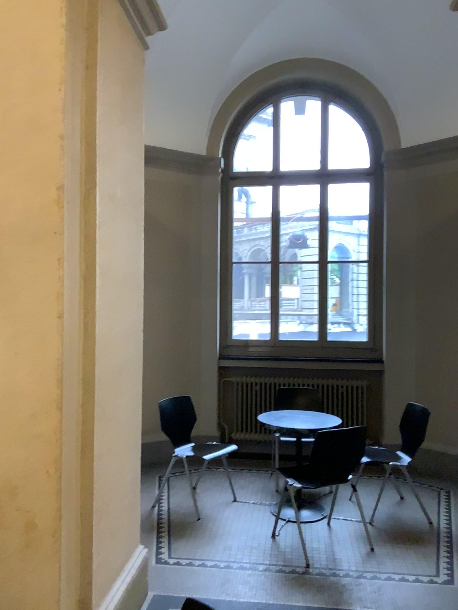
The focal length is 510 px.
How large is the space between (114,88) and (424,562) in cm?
324

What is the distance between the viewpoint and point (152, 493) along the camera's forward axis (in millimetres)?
4066

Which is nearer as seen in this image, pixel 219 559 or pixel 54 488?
pixel 54 488

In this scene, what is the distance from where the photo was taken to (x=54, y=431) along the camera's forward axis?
1917 millimetres

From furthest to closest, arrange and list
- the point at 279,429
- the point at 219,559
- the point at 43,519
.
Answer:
the point at 279,429, the point at 219,559, the point at 43,519

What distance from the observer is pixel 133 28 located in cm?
258

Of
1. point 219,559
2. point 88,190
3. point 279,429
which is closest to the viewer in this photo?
point 88,190

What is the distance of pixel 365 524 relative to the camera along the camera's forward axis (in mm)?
3668

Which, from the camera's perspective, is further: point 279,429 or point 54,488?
point 279,429

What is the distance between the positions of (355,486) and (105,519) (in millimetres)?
2747

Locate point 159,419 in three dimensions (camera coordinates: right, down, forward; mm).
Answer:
(-601, 996, 4348)

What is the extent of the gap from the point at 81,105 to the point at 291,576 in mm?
2741

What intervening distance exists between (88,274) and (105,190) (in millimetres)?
397

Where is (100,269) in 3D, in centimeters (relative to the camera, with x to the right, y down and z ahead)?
(-56, -15, 219)

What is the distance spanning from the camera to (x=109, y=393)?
2.32 metres

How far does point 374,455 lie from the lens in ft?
12.7

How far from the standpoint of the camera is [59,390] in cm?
192

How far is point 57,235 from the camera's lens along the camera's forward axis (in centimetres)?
192

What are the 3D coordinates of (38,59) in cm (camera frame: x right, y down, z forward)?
(-73, -93, 193)

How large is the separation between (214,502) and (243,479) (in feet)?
1.96

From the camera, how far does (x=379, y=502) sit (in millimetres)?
4039

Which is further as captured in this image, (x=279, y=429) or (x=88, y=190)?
(x=279, y=429)

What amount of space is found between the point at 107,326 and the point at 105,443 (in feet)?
1.71
